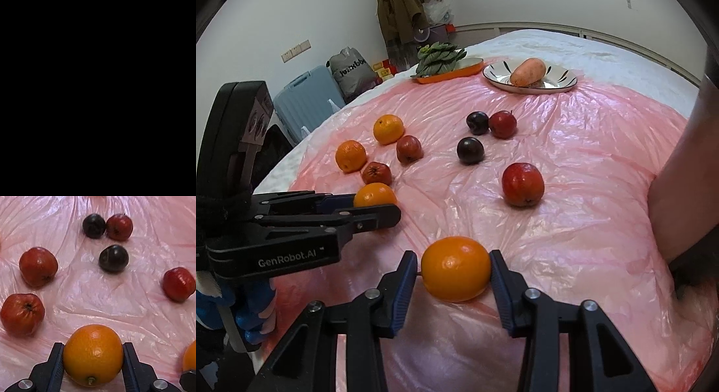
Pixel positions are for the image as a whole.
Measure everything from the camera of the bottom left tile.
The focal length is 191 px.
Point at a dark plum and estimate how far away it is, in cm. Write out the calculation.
Location: (113, 258)
Endpoints: (98, 259), (129, 259)
Apparent size = 129 - 98 = 31 px
Physical size ≈ 2.9 cm
Depth = focal length · physical size / apparent size = 191 · 2.9 / 31 = 17.9 cm
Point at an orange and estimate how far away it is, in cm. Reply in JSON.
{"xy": [93, 359], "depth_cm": 9.9}
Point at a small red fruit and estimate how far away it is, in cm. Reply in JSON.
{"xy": [119, 226], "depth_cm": 20.5}
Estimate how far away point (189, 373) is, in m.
0.109
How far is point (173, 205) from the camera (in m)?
0.317
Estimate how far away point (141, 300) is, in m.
0.170
